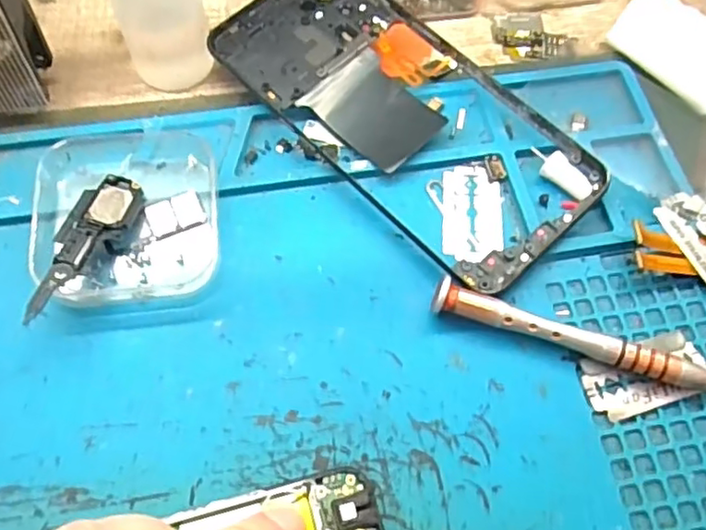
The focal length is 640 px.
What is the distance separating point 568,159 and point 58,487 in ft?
0.697

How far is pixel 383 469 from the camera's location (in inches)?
8.00

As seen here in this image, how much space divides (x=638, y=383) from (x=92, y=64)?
259 mm

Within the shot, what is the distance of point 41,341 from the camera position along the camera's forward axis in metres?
0.220

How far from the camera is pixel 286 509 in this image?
0.184 meters

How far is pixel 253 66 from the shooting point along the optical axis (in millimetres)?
267

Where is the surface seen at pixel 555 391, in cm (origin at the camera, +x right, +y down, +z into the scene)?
(6.8, 4.3, 21.6)

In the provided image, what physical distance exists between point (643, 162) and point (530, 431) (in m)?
0.125

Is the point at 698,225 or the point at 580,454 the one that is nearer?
the point at 580,454

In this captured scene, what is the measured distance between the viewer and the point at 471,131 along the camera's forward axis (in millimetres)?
265

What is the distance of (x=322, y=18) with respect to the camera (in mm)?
278

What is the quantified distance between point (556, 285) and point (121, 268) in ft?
0.517

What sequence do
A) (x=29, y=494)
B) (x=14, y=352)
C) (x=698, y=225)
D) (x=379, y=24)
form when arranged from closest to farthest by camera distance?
1. (x=29, y=494)
2. (x=14, y=352)
3. (x=698, y=225)
4. (x=379, y=24)

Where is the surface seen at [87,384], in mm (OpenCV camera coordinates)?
(-88, 39, 213)

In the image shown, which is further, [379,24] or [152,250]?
[379,24]

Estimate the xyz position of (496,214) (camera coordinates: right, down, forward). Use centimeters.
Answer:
(5.5, -1.9, 24.9)

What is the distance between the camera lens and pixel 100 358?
218 mm

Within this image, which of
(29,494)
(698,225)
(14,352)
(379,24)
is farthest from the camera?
(379,24)

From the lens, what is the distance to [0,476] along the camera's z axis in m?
0.199

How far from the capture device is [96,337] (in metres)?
0.222

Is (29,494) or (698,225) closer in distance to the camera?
(29,494)

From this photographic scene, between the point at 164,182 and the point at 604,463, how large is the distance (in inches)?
7.20
